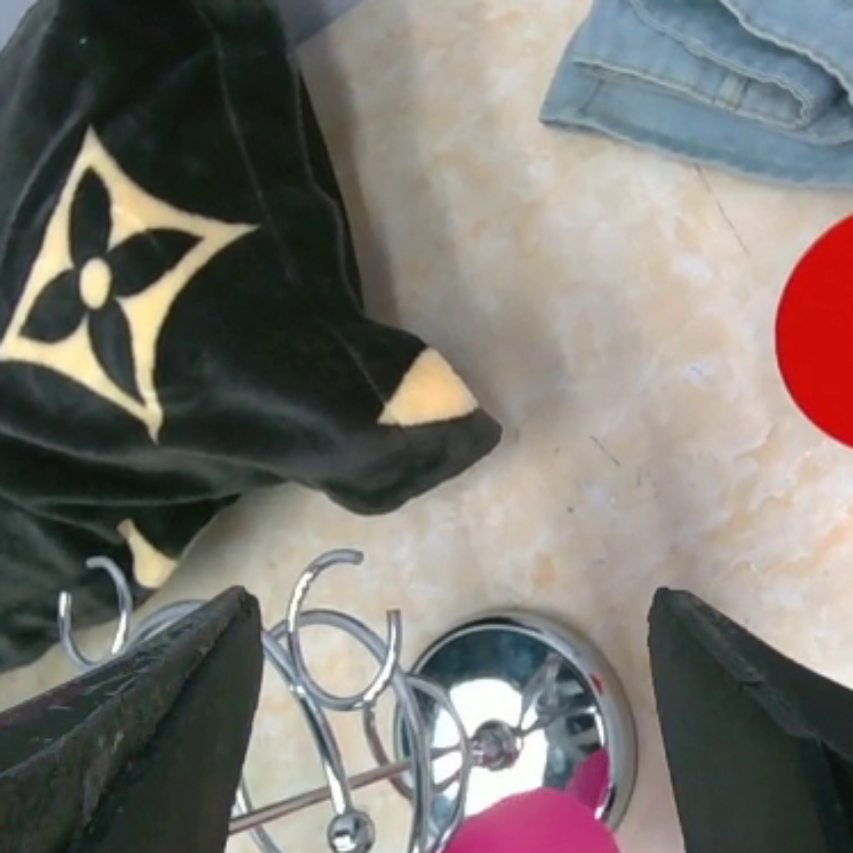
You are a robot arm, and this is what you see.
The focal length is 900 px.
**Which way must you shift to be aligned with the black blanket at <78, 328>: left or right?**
left

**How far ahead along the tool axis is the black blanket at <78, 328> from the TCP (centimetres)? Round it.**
about 27 cm

